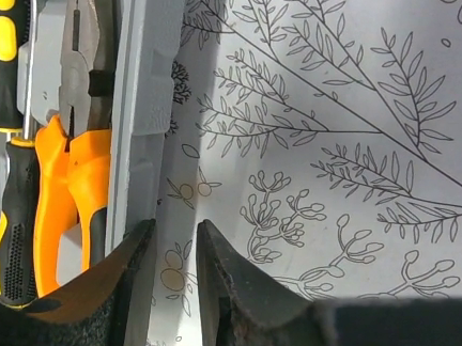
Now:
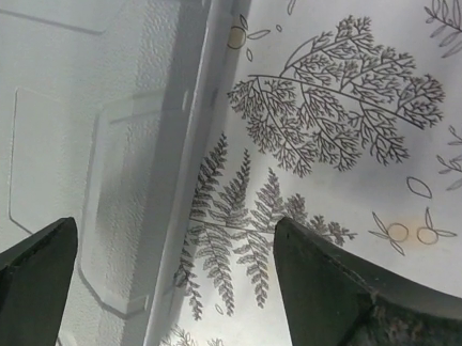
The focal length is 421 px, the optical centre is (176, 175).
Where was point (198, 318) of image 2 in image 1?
hidden
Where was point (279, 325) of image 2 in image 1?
hidden
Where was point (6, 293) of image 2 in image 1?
on the gripper
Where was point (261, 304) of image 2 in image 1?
hidden
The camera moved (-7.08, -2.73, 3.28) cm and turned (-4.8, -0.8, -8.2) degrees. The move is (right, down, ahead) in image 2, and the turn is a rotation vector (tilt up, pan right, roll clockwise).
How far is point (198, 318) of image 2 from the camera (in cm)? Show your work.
Same point in image 1: hidden, so can't triangulate
Depth ≈ 20.5 cm
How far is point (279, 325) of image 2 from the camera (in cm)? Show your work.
Same point in image 1: hidden, so can't triangulate
Depth ≈ 17.9 cm
